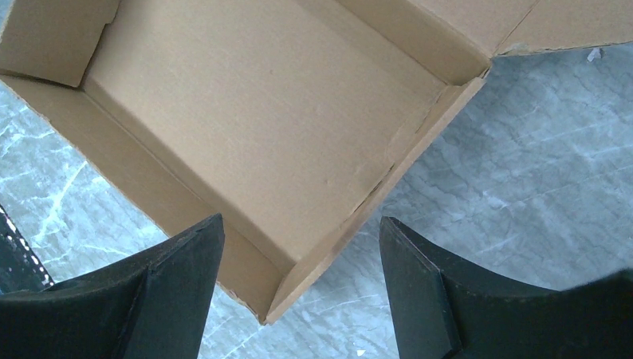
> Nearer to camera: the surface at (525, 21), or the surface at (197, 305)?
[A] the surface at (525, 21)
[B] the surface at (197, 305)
[B]
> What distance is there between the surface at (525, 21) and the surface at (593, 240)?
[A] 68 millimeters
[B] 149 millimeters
[B]
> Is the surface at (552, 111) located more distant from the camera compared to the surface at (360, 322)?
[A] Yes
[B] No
[B]
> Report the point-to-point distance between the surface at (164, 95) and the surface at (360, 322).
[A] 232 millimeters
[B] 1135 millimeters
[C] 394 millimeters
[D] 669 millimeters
[A]
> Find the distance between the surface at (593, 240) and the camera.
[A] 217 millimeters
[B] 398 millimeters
[A]
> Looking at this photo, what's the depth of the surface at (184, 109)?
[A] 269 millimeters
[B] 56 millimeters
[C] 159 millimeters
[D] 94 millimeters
[A]
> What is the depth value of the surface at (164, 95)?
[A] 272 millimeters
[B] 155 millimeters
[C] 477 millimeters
[A]
